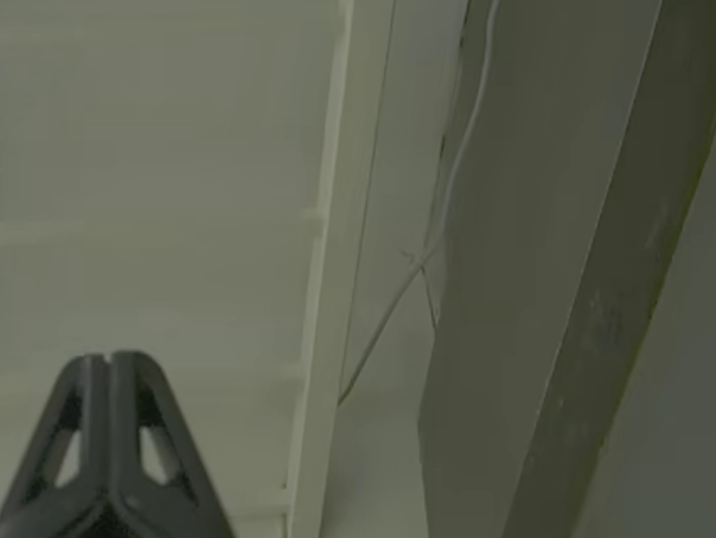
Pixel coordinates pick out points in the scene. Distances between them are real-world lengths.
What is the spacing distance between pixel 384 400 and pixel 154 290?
334 mm

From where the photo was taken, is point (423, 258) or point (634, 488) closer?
point (634, 488)

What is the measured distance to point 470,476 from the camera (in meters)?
0.994

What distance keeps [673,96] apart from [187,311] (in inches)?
23.83

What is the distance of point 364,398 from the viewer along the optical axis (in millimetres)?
1140

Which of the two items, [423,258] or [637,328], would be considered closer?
[637,328]

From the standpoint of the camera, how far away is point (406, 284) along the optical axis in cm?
111.3

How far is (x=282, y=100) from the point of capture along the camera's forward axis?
102.7 cm

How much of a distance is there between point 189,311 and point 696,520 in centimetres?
59.6

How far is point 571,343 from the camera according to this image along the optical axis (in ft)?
2.687

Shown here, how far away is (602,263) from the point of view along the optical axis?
78.5 cm

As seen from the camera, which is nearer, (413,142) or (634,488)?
(634,488)

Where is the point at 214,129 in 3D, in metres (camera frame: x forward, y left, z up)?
(1.022, 0.170, 0.172)

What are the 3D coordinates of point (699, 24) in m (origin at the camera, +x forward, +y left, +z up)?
(0.698, -0.233, 0.173)

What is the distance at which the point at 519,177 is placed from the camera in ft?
2.899

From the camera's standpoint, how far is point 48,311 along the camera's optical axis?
1.039 metres

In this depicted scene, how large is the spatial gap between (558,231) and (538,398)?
158 mm

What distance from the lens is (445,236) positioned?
1059 mm

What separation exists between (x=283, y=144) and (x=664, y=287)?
0.450 meters

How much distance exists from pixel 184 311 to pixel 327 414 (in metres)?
0.254

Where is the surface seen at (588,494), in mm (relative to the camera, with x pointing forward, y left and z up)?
(918, -219, -226)
